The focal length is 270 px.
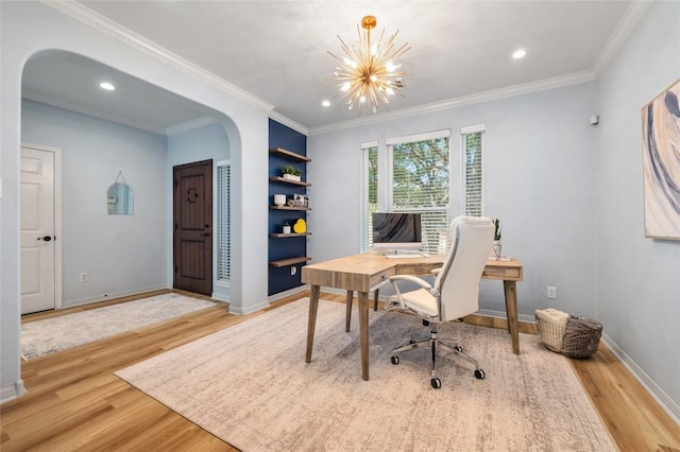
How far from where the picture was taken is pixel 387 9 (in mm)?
2053

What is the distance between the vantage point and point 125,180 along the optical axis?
443 cm

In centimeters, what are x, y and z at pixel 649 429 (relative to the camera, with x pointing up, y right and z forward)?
(-113, 172, 152)

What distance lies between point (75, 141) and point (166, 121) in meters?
1.19

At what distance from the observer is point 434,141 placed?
379 centimetres

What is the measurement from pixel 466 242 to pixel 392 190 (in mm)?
2263

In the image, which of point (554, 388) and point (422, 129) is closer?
point (554, 388)

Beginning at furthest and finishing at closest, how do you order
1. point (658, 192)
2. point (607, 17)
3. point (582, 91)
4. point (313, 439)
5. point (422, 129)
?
point (422, 129), point (582, 91), point (607, 17), point (658, 192), point (313, 439)

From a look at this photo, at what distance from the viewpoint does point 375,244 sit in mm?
3105

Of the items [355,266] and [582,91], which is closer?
[355,266]

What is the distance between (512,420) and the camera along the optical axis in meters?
1.57

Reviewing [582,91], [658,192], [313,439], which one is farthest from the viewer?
[582,91]

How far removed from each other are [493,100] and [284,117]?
2899mm

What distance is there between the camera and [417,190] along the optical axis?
12.7ft

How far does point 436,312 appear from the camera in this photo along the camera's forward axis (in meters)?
2.01

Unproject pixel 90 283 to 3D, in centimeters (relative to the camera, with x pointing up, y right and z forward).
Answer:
(-85, -367, 403)

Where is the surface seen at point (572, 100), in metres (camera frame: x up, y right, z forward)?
(1.39, 2.56, 3.02)

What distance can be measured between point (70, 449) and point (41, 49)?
2.53 meters

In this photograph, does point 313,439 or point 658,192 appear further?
point 658,192

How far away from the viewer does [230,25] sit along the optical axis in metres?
2.27

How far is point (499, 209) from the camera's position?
3.34 metres

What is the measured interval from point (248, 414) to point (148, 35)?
310 centimetres

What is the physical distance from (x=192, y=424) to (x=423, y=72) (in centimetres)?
358
